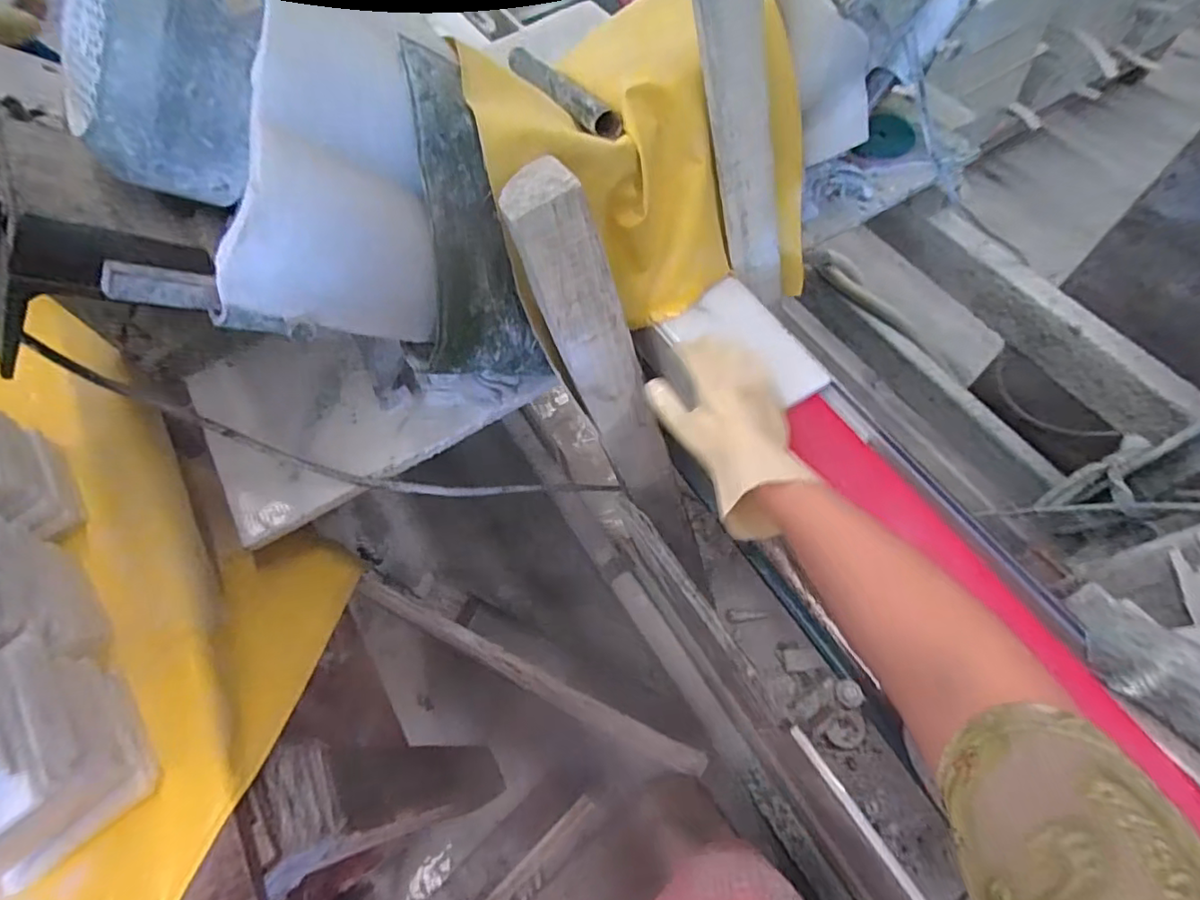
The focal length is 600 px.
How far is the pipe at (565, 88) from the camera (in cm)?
60.8
